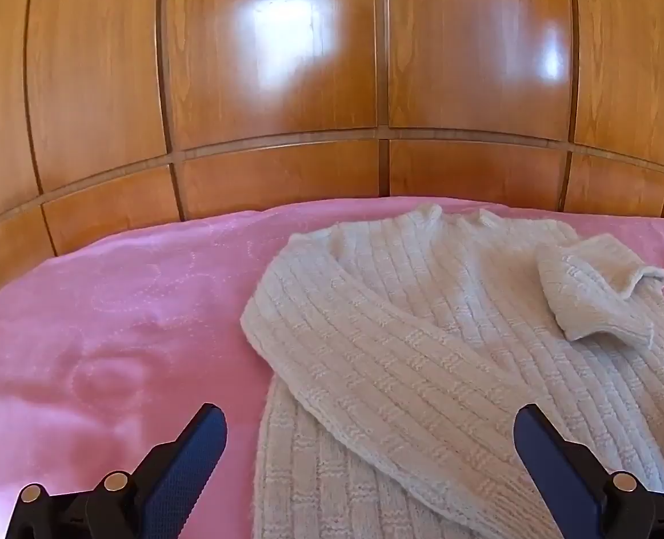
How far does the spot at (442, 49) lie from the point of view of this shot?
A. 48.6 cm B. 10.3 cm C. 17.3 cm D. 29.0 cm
A

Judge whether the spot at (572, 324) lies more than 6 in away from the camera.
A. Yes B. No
A

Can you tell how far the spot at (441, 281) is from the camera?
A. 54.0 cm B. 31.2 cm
B

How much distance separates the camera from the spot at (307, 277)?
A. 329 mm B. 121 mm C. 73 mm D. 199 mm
A

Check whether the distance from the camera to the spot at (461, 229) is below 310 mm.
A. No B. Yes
A

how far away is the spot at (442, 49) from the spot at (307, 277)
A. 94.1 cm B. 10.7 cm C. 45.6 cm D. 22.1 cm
C

